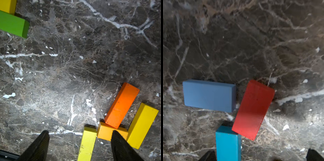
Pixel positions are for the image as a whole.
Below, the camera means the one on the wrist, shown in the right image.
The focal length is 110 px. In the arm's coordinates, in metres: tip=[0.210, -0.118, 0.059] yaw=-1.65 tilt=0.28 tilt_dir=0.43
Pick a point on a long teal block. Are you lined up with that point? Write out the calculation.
Long teal block: at (228, 158)
Going straight down, the gripper lands at: (265, 124)
Error right in the picture ≈ -0.046 m
Error up in the picture ≈ -0.043 m
Picture right, in the arm's axes = (cos(yaw), sin(yaw)) = (cos(-1.65), sin(-1.65)) = (-0.079, -0.997)
Picture up, in the arm's axes = (-sin(yaw), cos(yaw)) = (0.997, -0.079)
Move = error right · picture right + error up · picture up = -0.046 · (-0.079, -0.997) + (-0.043) · (0.997, -0.079) = (-0.039, 0.049) m
Goal = tip + move = (0.210, -0.118) + (-0.039, 0.049) = (0.171, -0.069) m
Distance to move = √((-0.039)² + 0.049²) = 0.063 m
Lined up (within 0.02 m)? 0.063 ≥ 0.02, so no
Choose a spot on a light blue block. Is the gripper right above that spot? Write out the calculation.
Light blue block: at (208, 95)
Going straight down, the gripper lands at: (265, 124)
Error right in the picture ≈ -0.063 m
Error up in the picture ≈ 0.038 m
Picture right, in the arm's axes = (cos(yaw), sin(yaw)) = (cos(-1.65), sin(-1.65)) = (-0.079, -0.997)
Picture up, in the arm's axes = (-sin(yaw), cos(yaw)) = (0.997, -0.079)
Move = error right · picture right + error up · picture up = -0.063 · (-0.079, -0.997) + 0.038 · (0.997, -0.079) = (0.043, 0.060) m
Goal = tip + move = (0.210, -0.118) + (0.043, 0.060) = (0.253, -0.058) m
Distance to move = √(0.043² + 0.060²) = 0.074 m
Lined up (within 0.02 m)? 0.074 ≥ 0.02, so no
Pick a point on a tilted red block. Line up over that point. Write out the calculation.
Tilted red block: at (253, 109)
Going straight down, the gripper lands at: (265, 124)
Error right in the picture ≈ -0.011 m
Error up in the picture ≈ 0.025 m
Picture right, in the arm's axes = (cos(yaw), sin(yaw)) = (cos(-1.65), sin(-1.65)) = (-0.079, -0.997)
Picture up, in the arm's axes = (-sin(yaw), cos(yaw)) = (0.997, -0.079)
Move = error right · picture right + error up · picture up = -0.011 · (-0.079, -0.997) + 0.025 · (0.997, -0.079) = (0.026, 0.009) m
Goal = tip + move = (0.210, -0.118) + (0.026, 0.009) = (0.236, -0.109) m
Distance to move = √(0.026² + 0.009²) = 0.028 m
Lined up to begin with (within 0.02 m)? 0.028 ≥ 0.02, so no
